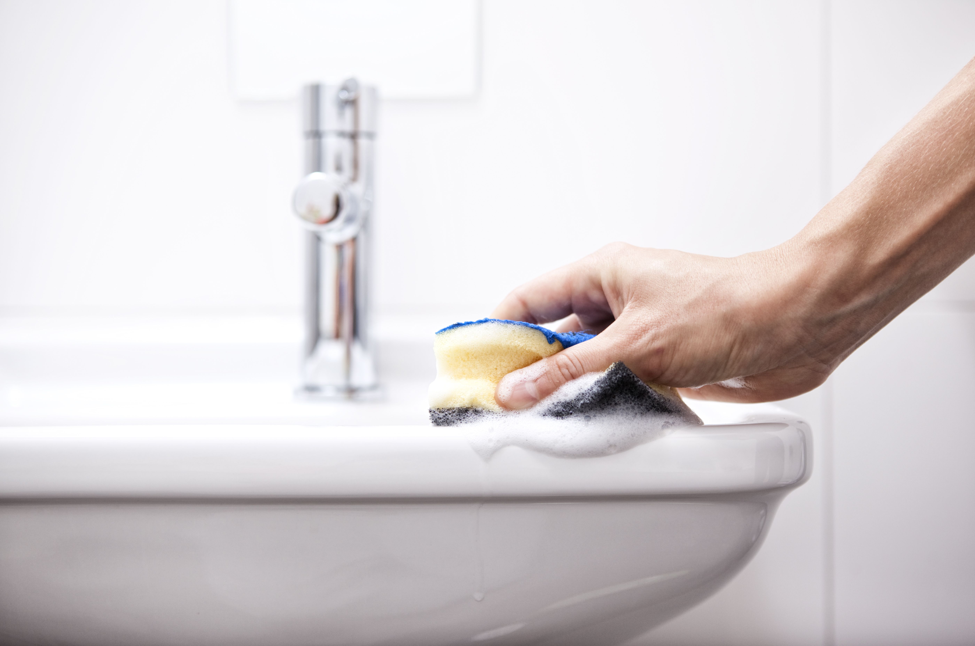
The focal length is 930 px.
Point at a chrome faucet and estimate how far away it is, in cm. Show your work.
Pixel: (337, 240)
Edge pixels: (337, 395), (340, 85)
Apparent size = √((340 - 337)² + (395 - 85)²) = 310 px
Real size ≈ 15.5 cm
Depth = focal length × real size / apparent size = 930 × 15.5 / 310 = 46.5 cm
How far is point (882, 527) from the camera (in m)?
0.511
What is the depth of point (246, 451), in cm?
26.5
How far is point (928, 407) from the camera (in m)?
0.509
